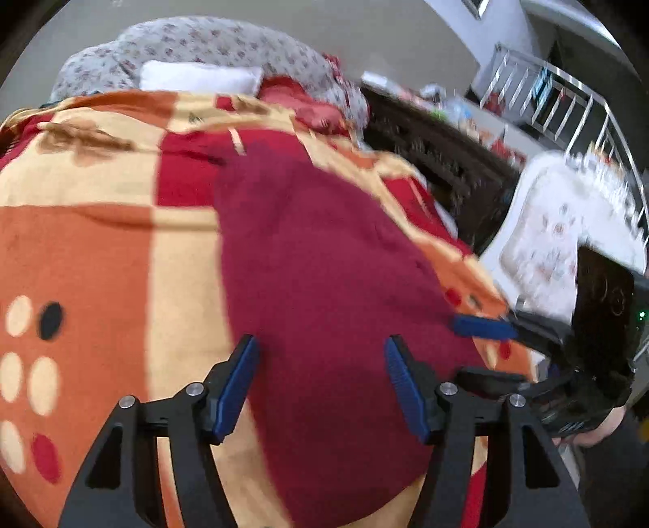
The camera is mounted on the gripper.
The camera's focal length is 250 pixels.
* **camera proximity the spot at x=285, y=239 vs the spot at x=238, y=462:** The spot at x=238, y=462.
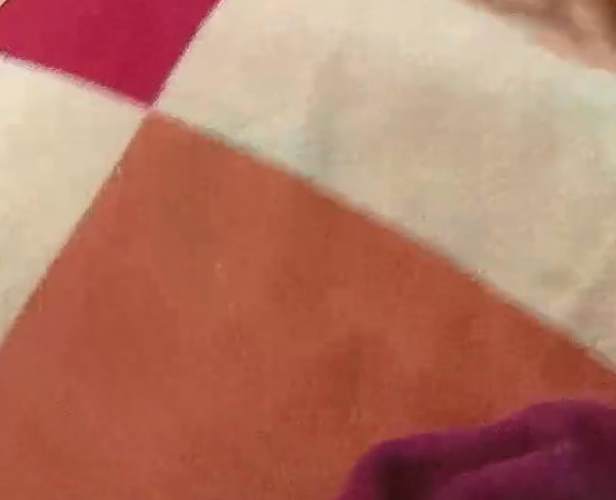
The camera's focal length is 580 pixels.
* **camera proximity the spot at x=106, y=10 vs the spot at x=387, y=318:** The spot at x=387, y=318.
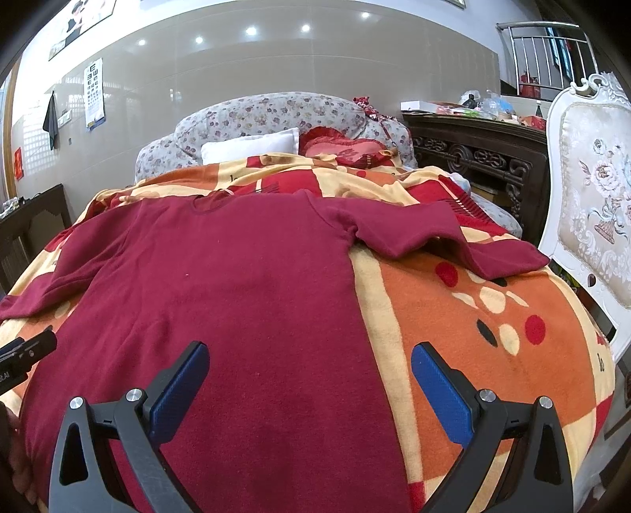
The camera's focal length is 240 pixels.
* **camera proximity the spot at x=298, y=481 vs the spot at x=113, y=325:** The spot at x=298, y=481.
